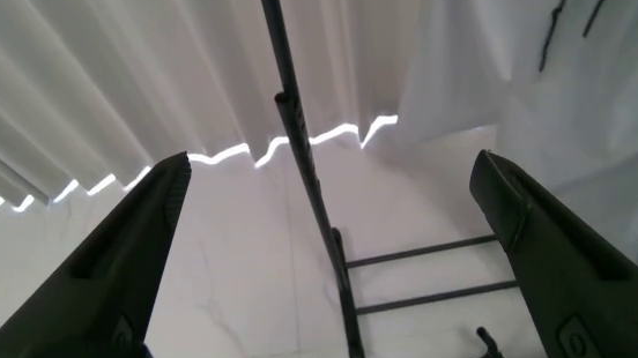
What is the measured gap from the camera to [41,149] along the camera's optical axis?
1.290 meters

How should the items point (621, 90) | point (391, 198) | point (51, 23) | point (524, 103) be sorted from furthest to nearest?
point (391, 198) > point (51, 23) > point (524, 103) > point (621, 90)

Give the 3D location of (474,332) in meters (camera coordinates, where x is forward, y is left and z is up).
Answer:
(0.985, -0.398, -0.393)

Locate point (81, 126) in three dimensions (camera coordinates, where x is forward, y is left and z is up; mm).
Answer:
(1230, 809, 179)

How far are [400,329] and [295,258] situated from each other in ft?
1.214

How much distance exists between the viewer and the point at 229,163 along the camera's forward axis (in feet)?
4.780

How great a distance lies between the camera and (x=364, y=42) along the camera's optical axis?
117.1cm

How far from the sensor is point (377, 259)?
1138 mm

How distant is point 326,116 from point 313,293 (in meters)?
0.646

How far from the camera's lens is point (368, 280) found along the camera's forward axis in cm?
110.9

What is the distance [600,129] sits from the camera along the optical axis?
0.529m

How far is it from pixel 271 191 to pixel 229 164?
22.8 centimetres

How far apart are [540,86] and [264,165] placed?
1.029 metres

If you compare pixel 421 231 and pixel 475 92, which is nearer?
pixel 475 92

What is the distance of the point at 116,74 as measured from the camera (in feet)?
3.708

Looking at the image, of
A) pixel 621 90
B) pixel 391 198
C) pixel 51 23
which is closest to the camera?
pixel 621 90

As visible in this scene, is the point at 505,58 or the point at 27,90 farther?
the point at 27,90

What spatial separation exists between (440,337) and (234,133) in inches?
37.69

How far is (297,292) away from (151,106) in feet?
2.593

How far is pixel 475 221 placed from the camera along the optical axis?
1.166m

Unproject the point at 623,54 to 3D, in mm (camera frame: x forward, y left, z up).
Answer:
(453, -358, 147)

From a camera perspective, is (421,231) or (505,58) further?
(421,231)

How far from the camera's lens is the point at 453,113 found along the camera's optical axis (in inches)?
26.18
